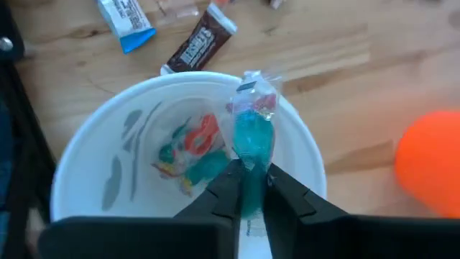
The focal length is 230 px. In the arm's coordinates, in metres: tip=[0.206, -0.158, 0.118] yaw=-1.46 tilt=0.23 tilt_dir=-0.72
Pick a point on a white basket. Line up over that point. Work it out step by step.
White basket: pixel (87, 154)
Where the gripper would land: (221, 129)
Offset right in the image ≈ -0.087 m
Offset up in the image ≈ 0.002 m
Image right, in the arm's axes = (cos(yaw), sin(yaw)) = (cos(-1.46), sin(-1.46)) = (0.111, -0.994)
Image up, in the arm's axes = (-sin(yaw), cos(yaw)) = (0.994, 0.111)
Move = offset right × image right + offset up × image up = -0.087 × (0.111, -0.994) + 0.002 × (0.994, 0.111) = (-0.008, 0.087) m
Target = tip + move = (0.206, -0.158) + (-0.008, 0.087) = (0.198, -0.071) m
Distance to move = √((-0.008)² + 0.087²) = 0.087 m
Lined up to begin with (within 0.02 m)? 0.087 ≥ 0.02, so no
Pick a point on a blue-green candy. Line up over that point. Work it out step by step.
Blue-green candy: pixel (253, 140)
Where the gripper would land: (221, 129)
Offset right in the image ≈ -0.003 m
Offset up in the image ≈ 0.017 m, after correcting for the viewing angle (in raw pixels, the point is below the landing spot)
Image right, in the arm's axes = (cos(yaw), sin(yaw)) = (cos(-1.46), sin(-1.46)) = (0.111, -0.994)
Image up, in the arm's axes = (-sin(yaw), cos(yaw)) = (0.994, 0.111)
Move = offset right × image right + offset up × image up = -0.003 × (0.111, -0.994) + 0.017 × (0.994, 0.111) = (0.017, 0.005) m
Target = tip + move = (0.206, -0.158) + (0.017, 0.005) = (0.223, -0.153) m
Distance to move = √(0.017² + 0.005²) = 0.018 m
Lined up to begin with (within 0.02 m)? 0.018 < 0.02, so yes
